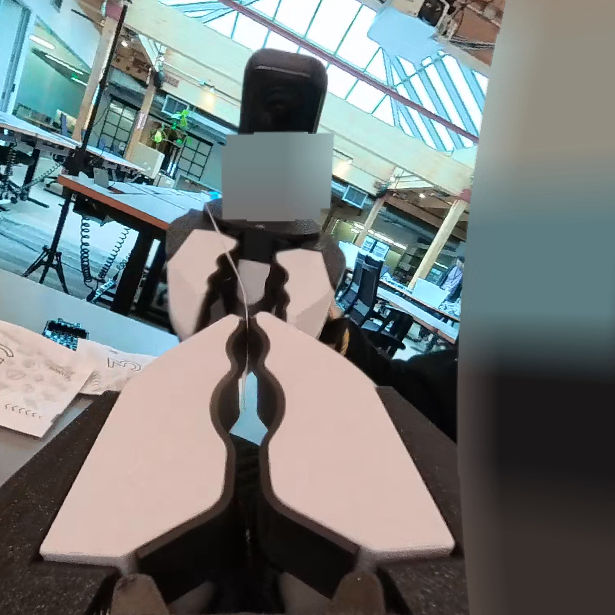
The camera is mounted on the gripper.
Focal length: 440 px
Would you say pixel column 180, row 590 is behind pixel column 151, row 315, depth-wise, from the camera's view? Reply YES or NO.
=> NO
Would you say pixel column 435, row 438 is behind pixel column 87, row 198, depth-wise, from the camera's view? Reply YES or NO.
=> NO
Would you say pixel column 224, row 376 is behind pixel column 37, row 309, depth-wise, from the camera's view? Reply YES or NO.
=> NO
